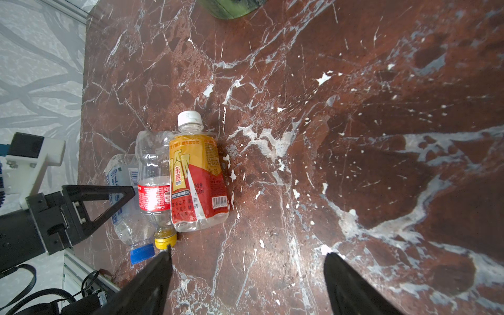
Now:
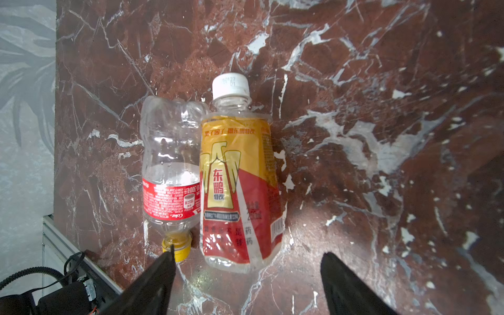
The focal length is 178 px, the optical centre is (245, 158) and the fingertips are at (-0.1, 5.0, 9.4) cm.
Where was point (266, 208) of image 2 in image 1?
[208, 186]
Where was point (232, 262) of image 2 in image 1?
[187, 222]
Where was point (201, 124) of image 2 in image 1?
[169, 142]
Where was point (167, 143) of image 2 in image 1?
[151, 157]
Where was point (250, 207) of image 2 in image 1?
[196, 186]
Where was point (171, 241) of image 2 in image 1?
[159, 232]
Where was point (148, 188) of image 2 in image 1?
[141, 189]
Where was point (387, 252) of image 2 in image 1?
[288, 208]
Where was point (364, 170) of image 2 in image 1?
[270, 157]
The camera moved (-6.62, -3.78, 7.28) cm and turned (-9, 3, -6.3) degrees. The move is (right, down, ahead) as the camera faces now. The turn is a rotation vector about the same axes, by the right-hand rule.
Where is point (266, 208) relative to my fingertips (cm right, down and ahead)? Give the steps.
Match in image 1: (208, 186)
Lens distortion: small
With the camera's turn undone = (208, 186) rotated by (9, -3, 6.3) degrees = (197, 153)
Shift in x = 197 − 266 = -69 px
Pixels from centre = 197 − 245 = -48 px
Depth = (focal length × move right − pixels from centre × move ahead) ÷ shift = (178 × (-6.62) − (-48) × 7.28) ÷ (-69) = (-1178.36 − (-349.44)) ÷ (-69) = -828.92 ÷ (-69) = 12.0 cm
Right of the camera ≈ 1.4 cm
Down from the camera ≈ 3.1 cm
Offset = (right, down, depth) − fingertips = (1.4, 3.1, 12.0) − (-0.1, 5.0, 9.4) = (1.5, -1.9, 2.6) cm
Between the fingers? no
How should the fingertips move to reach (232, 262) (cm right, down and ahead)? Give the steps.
Match in image 1: (187, 222)
Lens distortion: small
With the camera's turn undone = (187, 222) rotated by (9, -3, 6.3) degrees = (174, 186)
Shift in y = 186 − 262 = -76 px
Pixels from centre = 186 − 158 = 28 px
Depth = (focal length × move down − pixels from centre × move ahead) ÷ shift = (178 × (-3.78) − 28 × 7.28) ÷ (-76) = (-672.84 − 203.84) ÷ (-76) = -876.68 ÷ (-76) = 11.5 cm
Right of the camera ≈ -0.8 cm
Down from the camera ≈ 6.3 cm
Offset = (right, down, depth) − fingertips = (-0.8, 6.3, 11.5) − (-0.1, 5.0, 9.4) = (-0.7, 1.3, 2.1) cm
Between the fingers? no
